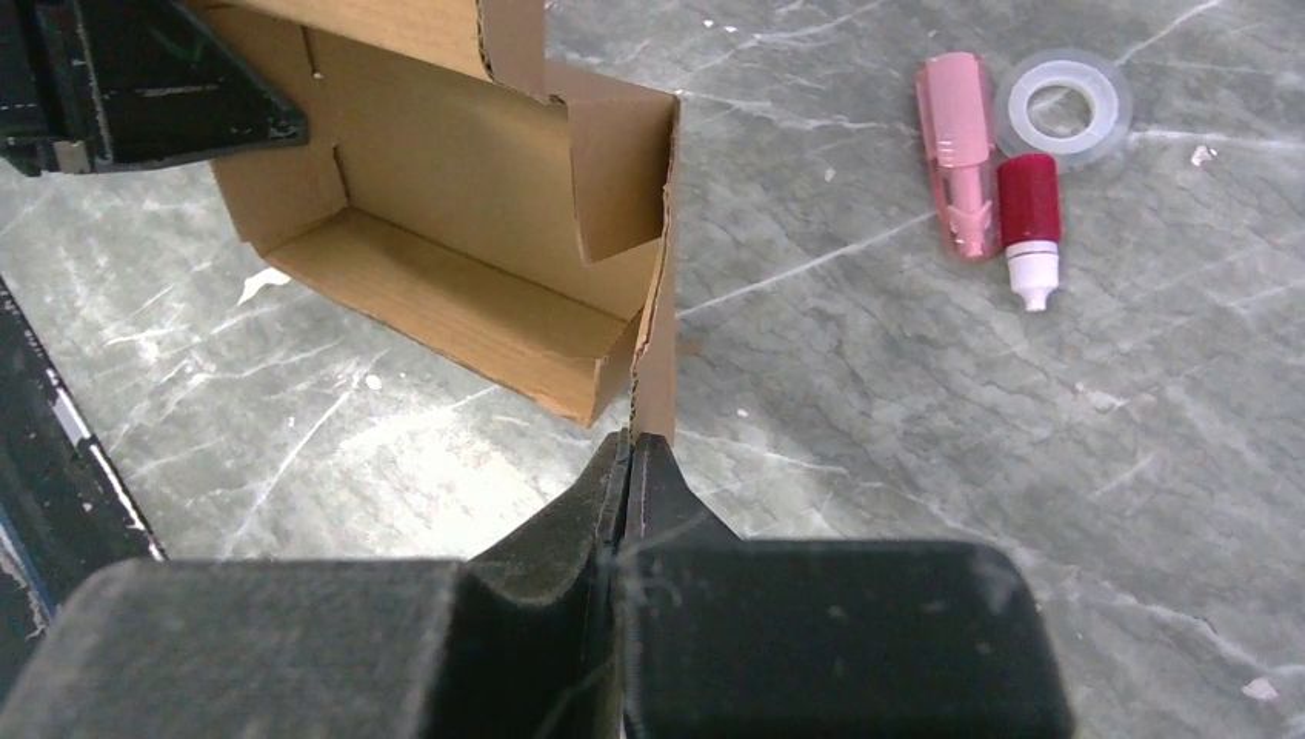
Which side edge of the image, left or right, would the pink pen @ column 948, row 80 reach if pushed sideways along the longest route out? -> left
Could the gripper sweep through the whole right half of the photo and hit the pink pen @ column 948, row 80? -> yes
